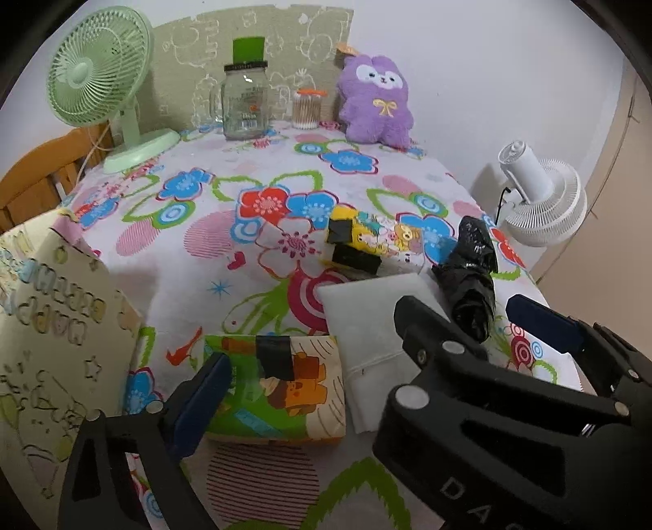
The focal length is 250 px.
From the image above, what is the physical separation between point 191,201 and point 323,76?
399 millimetres

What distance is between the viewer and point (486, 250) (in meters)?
0.168

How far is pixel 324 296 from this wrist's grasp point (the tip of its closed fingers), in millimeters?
36

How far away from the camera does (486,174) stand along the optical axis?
0.600 m

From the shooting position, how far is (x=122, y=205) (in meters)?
0.223

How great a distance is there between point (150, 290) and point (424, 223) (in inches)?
10.10

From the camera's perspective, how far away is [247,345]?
116 millimetres

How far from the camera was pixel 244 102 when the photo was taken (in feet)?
0.990

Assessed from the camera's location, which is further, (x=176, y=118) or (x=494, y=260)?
(x=176, y=118)

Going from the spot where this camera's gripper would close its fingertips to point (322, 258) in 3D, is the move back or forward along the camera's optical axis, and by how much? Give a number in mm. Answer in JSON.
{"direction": "forward", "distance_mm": 50}

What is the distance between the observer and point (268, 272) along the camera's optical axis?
178 mm

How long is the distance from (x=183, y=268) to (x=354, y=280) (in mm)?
132

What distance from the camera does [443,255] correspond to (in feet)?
0.692

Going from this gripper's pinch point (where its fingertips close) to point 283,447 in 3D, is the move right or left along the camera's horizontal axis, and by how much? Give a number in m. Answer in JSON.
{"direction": "left", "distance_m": 0.022}

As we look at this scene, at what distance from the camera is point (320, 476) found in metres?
0.098

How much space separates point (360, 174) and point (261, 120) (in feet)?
0.675

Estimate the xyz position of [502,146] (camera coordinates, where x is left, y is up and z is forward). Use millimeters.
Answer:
(-510, 407, 517)

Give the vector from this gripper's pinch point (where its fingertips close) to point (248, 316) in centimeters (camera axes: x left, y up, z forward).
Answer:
(5.0, 1.5, 2.3)

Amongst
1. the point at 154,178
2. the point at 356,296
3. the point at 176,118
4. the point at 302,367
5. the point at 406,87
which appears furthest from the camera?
the point at 176,118

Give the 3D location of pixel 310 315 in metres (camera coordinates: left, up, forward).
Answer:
(0.011, -0.019, 0.159)

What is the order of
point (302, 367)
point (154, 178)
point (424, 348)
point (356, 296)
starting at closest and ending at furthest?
point (424, 348), point (302, 367), point (356, 296), point (154, 178)

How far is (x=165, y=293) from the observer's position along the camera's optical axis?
0.509 feet

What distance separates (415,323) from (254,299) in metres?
0.108

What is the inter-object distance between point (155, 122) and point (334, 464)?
2.188 feet

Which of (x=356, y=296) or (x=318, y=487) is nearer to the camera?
(x=318, y=487)

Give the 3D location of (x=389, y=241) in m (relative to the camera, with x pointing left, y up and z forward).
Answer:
(-0.045, 0.032, 0.178)

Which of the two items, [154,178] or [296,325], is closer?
[296,325]
